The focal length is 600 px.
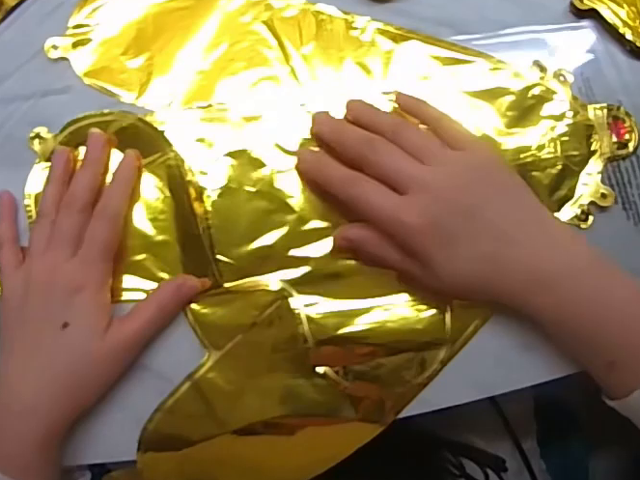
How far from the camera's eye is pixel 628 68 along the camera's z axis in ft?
1.310

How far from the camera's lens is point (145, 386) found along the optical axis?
1.157 feet

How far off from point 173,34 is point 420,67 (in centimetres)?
17.6

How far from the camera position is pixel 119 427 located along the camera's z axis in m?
0.346

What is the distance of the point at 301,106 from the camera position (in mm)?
390

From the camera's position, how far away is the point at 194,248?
36.3 cm

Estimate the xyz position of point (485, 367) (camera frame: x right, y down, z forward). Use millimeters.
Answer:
(103, 80, 358)

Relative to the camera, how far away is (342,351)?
36.1 cm

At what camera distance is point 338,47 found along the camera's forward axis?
39.7 cm

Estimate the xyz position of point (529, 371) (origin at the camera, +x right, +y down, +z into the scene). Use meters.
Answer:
(0.132, 0.084, 0.354)

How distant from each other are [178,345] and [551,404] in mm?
529

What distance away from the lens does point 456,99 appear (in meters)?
0.387

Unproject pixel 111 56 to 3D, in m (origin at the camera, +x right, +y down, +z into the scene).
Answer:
(-0.149, -0.129, 0.392)

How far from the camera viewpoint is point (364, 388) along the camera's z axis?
35.9 centimetres
